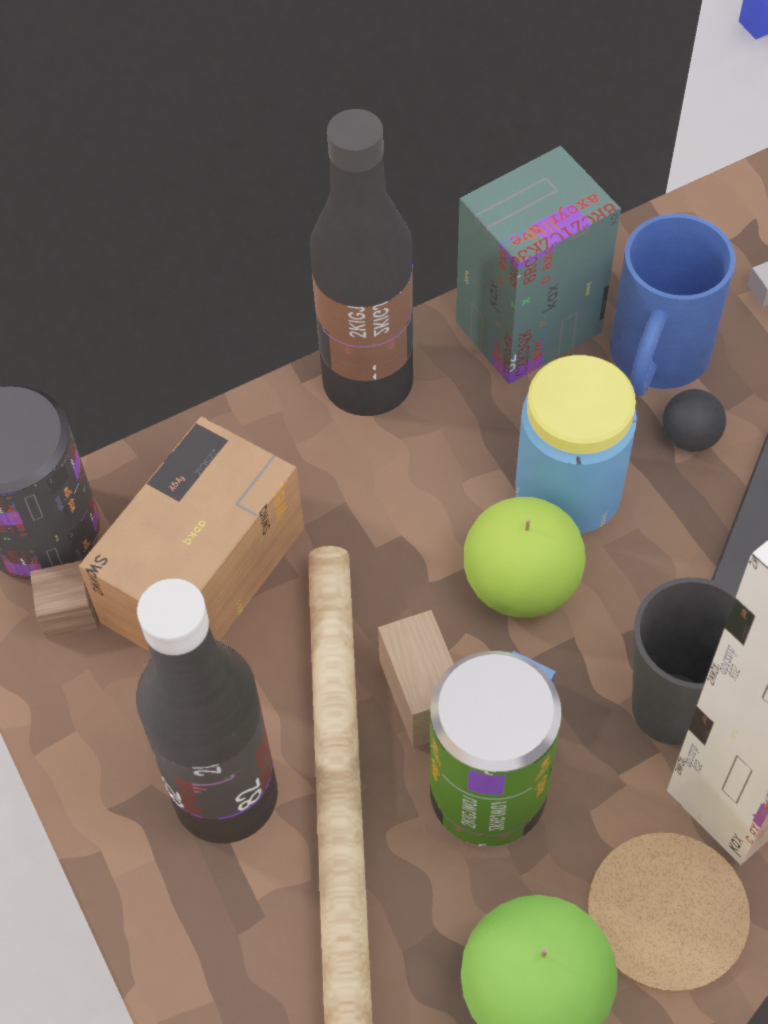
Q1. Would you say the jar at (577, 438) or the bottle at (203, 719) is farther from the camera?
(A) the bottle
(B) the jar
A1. (B)

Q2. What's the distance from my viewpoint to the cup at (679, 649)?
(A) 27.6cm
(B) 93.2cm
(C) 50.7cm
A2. (B)

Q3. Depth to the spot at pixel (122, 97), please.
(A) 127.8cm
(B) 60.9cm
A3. (A)

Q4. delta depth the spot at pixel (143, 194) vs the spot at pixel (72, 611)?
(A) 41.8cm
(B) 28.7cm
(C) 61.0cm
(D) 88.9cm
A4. (A)

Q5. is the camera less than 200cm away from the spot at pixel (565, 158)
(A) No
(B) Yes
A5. (B)

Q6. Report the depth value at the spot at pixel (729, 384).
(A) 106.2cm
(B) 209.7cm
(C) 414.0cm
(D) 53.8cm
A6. (A)

